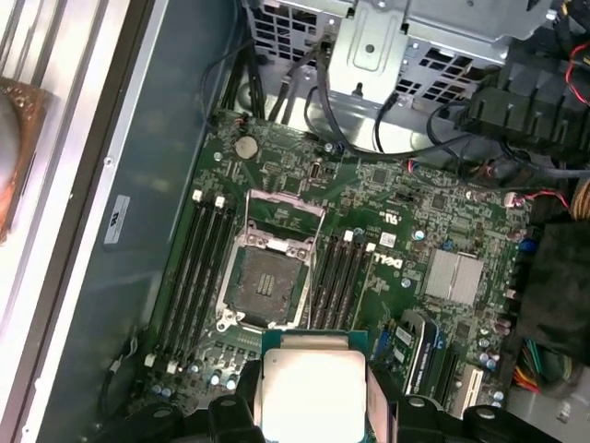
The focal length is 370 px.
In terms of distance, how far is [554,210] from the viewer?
303 millimetres

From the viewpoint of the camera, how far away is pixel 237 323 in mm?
324

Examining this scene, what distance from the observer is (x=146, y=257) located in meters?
0.284

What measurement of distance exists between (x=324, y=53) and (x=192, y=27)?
0.315 ft

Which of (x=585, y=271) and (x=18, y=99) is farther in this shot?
(x=18, y=99)

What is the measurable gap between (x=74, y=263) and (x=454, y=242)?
0.297 m

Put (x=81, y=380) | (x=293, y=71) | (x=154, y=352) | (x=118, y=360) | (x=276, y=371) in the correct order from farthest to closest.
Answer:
(x=293, y=71) → (x=154, y=352) → (x=118, y=360) → (x=81, y=380) → (x=276, y=371)

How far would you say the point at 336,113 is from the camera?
0.351 metres

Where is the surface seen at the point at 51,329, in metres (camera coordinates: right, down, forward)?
(-0.120, 0.051, 0.179)

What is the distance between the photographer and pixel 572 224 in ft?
0.910

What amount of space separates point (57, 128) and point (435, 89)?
36.0cm

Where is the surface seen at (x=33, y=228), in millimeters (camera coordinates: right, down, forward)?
(-254, 2, 353)

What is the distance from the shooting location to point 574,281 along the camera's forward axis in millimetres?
259

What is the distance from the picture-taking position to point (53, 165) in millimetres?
355

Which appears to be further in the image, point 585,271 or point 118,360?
point 118,360

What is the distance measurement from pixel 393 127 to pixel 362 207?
0.085 m

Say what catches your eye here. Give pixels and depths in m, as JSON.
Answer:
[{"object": "black-framed socket", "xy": [268, 281], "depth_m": 0.328}, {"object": "cpu", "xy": [310, 392], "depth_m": 0.150}]

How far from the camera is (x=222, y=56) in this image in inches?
12.37
